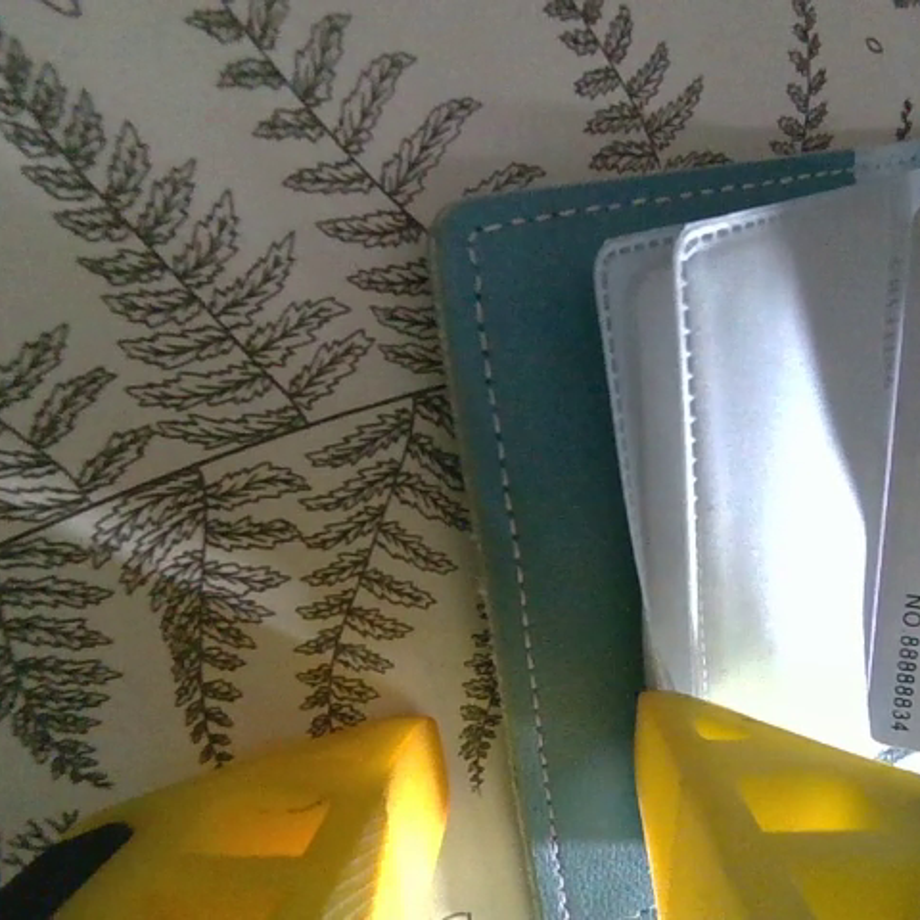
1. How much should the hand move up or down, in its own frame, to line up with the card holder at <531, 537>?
Up 25 millimetres.
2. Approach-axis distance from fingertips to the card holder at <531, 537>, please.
Approx. 6 millimetres.
